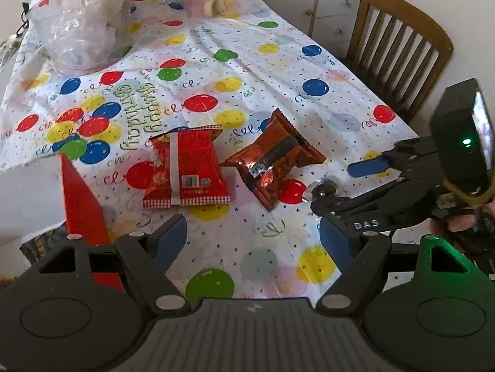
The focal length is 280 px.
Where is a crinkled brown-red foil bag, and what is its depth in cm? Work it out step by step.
Location: (276, 159)
Edges: (247, 187), (300, 134)
Apparent span = sqrt((300 - 247)**2 + (187 - 134)**2) = 75 px
Physical span ~ 9.0 cm
Depth = focal length * physical span / apparent span = 280 * 9.0 / 75 = 33.6 cm
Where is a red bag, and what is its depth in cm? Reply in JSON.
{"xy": [187, 167], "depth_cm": 32.5}
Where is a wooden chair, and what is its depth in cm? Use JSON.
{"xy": [396, 50], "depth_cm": 99.0}
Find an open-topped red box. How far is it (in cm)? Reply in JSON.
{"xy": [83, 201], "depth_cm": 23.7}
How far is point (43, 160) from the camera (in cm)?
21.9
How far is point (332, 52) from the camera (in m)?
1.142
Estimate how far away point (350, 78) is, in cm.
51.0
